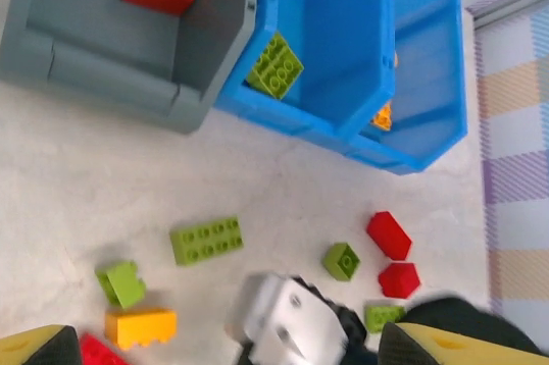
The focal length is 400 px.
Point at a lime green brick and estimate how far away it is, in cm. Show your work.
Location: (123, 289)
Endpoints: (114, 265), (131, 305)
Size in pixels = sqrt((131 - 114)^2 + (305 - 265)^2) = 43 px
True size ≈ 3.3 cm
Distance = focal length * true size / size in pixels = 400 * 3.3 / 43 = 30.7 cm
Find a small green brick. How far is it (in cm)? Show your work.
Location: (212, 239)
Endpoints: (203, 224), (210, 257)
Size in pixels = sqrt((210 - 203)^2 + (257 - 224)^2) = 34 px
True size ≈ 3.0 cm
Distance = focal length * true size / size in pixels = 400 * 3.0 / 34 = 35.3 cm
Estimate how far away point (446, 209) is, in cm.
63.0
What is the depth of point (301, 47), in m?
0.483
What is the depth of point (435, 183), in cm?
62.1
